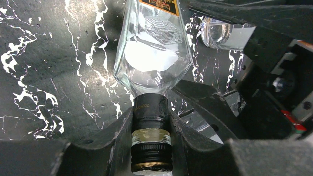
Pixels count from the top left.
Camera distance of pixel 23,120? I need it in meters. 0.249 meters
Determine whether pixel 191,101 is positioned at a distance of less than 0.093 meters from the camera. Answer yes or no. no
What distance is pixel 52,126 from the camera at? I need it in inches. 10.7 inches
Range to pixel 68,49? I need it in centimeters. 25.1 centimeters
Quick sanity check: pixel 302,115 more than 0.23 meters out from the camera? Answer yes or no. no
